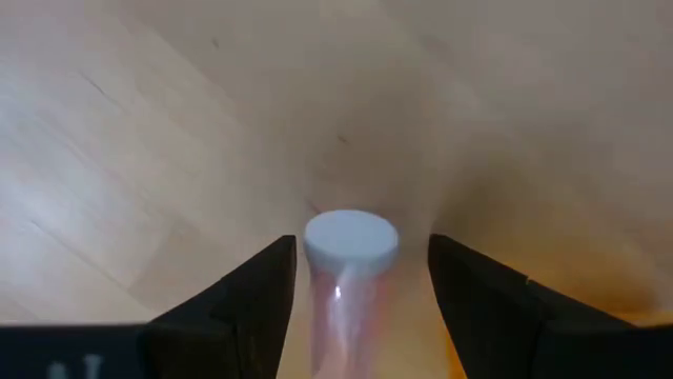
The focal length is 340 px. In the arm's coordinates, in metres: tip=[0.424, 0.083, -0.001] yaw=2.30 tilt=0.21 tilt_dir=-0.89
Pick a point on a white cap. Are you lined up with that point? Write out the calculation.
White cap: pixel (350, 240)
Spot straight below the gripper: (368, 248)
Error right in the image ≈ -0.005 m
Error up in the image ≈ 0.007 m
Image right, in the arm's axes = (cos(yaw), sin(yaw)) = (cos(2.30), sin(2.30)) = (-0.666, 0.746)
Image up, in the arm's axes = (-sin(yaw), cos(yaw)) = (-0.746, -0.666)
Move = error right · image right + error up · image up = -0.005 · (-0.666, 0.746) + 0.007 · (-0.746, -0.666) = (-0.002, -0.008) m
Target = tip + move = (0.424, 0.083) + (-0.002, -0.008) = (0.422, 0.075) m
Distance to move = √((-0.002)² + (-0.008)²) = 0.008 m
Lined up (within 0.02 m)? 0.008 < 0.02, so yes
